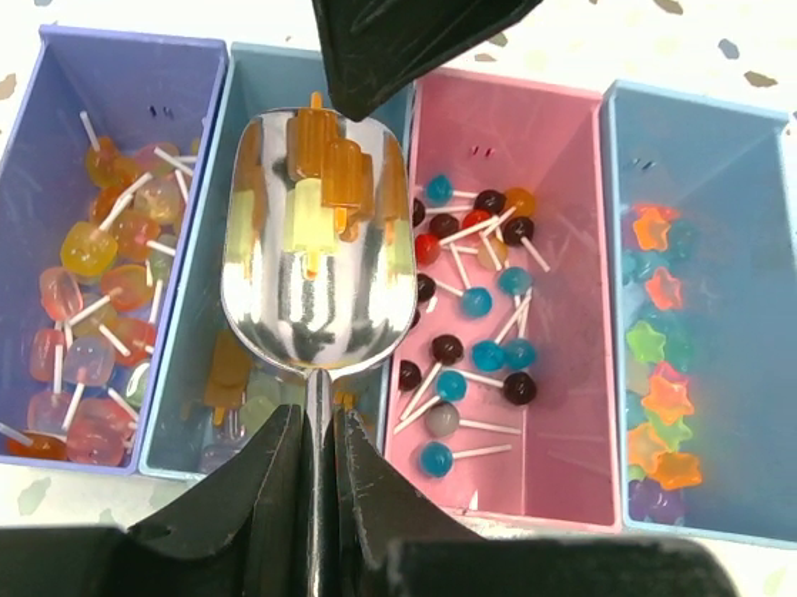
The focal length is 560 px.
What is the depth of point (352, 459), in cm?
10.9
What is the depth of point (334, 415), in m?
0.139
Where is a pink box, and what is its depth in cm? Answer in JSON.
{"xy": [488, 131], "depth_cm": 24.1}
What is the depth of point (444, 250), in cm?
26.6
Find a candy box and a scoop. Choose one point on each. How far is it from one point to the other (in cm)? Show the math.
Candy box: pixel (703, 227), depth ≈ 25.5 cm
Scoop: pixel (320, 305), depth ≈ 16.0 cm
Offset in the image plane ≈ 17.7 cm
Depth offset = 25.5 - 16.0 = 9.5 cm
Straight-line distance = sqrt(offset in the image plane^2 + depth offset^2) = sqrt(17.7^2 + 9.5^2) = 20.1 cm
